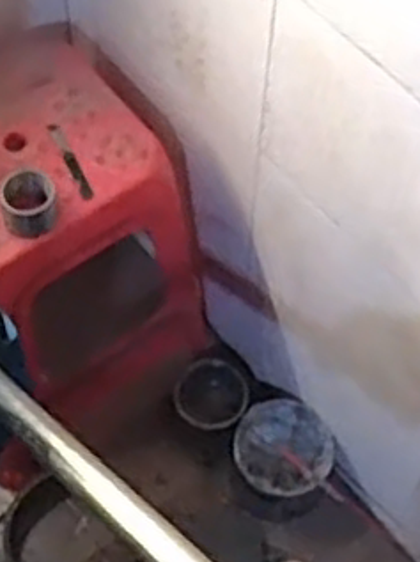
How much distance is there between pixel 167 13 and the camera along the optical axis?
1.084 metres

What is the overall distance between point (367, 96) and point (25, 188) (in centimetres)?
38.3

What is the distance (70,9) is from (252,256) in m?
0.374

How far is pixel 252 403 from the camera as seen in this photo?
136.9cm

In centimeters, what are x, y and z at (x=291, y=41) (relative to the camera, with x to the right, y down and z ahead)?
(7.3, -21.3, 92.5)

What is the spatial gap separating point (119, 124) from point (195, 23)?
0.161 meters

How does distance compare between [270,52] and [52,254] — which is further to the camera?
[52,254]

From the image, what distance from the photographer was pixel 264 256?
1219 mm

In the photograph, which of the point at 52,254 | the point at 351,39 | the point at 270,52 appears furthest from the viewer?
the point at 52,254

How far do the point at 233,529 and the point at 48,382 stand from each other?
302 mm

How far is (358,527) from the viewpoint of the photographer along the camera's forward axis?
4.437ft

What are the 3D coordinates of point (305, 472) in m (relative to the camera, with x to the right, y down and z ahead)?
(0.114, 0.228, 1.299)

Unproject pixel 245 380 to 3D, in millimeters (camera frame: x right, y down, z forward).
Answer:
(45, 127, 1387)

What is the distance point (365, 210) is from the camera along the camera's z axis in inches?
38.66

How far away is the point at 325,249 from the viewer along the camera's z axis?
108.9cm

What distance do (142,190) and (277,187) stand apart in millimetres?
143

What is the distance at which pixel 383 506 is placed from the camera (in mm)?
1312

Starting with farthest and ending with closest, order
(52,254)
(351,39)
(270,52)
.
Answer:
(52,254), (270,52), (351,39)

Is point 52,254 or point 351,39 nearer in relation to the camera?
point 351,39

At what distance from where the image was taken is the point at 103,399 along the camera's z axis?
1400 mm

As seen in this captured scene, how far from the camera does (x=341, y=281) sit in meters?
1.097

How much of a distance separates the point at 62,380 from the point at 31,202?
359 millimetres
